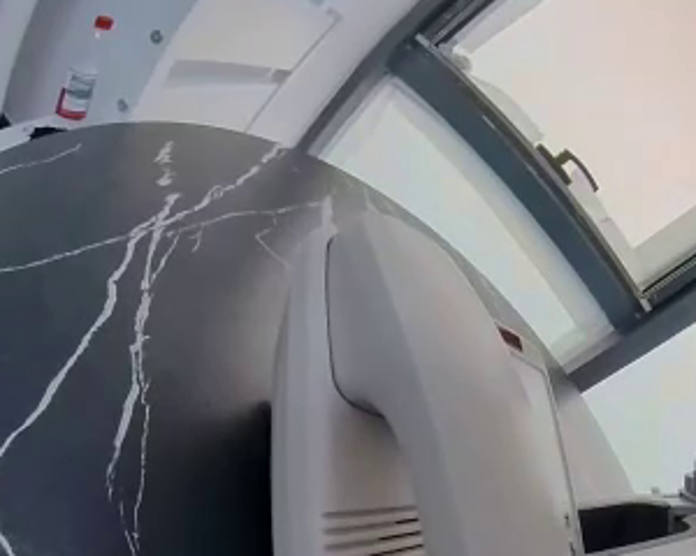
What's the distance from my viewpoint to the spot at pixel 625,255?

The depth is 0.731 m.

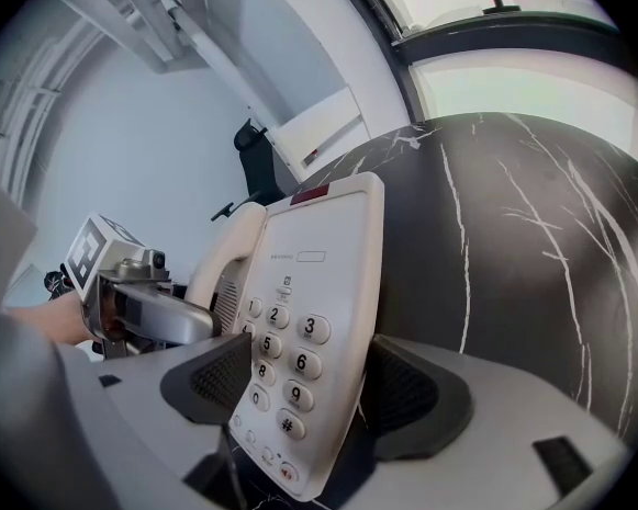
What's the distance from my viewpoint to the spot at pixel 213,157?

The depth is 1.158 m.

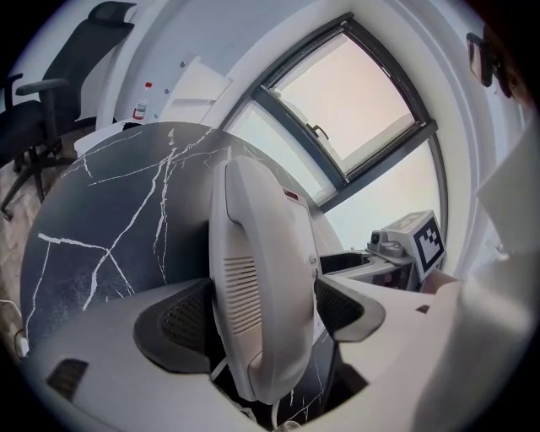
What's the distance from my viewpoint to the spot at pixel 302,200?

The depth is 0.200 m.

